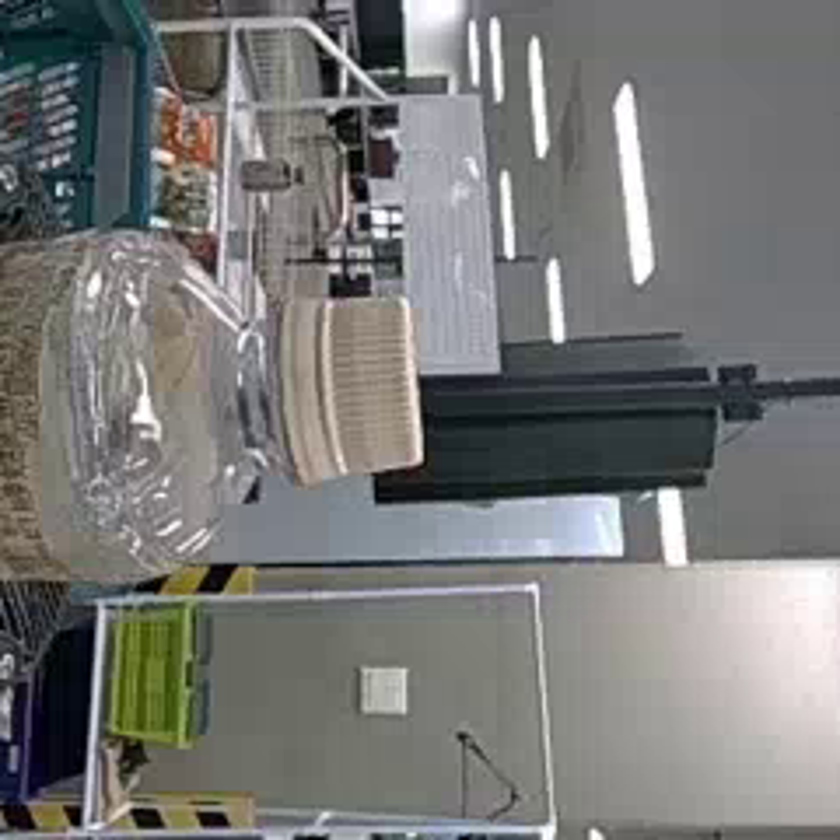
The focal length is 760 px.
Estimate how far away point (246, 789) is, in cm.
211.3
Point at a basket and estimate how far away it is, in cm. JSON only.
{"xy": [159, 698], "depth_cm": 187.7}
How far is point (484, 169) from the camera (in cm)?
171.2
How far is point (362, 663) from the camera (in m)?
2.17
